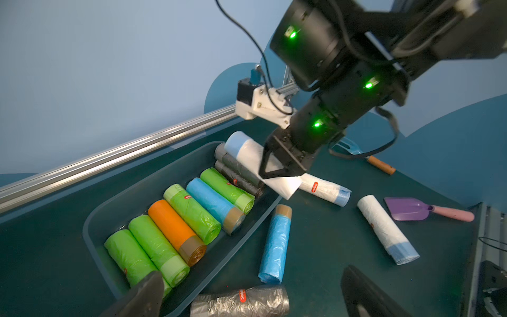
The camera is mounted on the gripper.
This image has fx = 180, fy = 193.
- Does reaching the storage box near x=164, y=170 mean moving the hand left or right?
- Looks like left.
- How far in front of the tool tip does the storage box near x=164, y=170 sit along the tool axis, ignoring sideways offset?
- It's 297 mm.
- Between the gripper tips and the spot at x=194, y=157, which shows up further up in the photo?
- In the photo, the spot at x=194, y=157 appears further up.
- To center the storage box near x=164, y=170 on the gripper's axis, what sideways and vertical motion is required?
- Move the gripper 193 mm to the left and 92 mm down.
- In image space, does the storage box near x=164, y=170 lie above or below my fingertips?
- In the image, the storage box near x=164, y=170 is above the fingertips.
